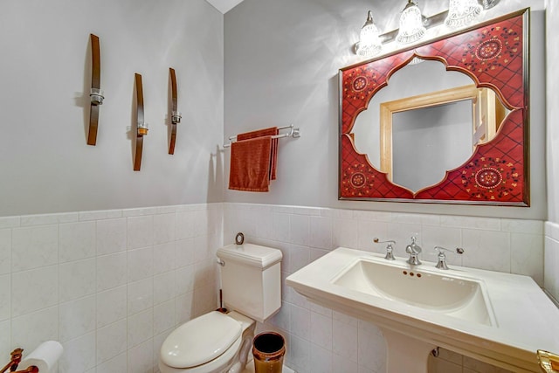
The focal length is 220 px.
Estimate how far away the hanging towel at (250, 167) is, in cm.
156.3
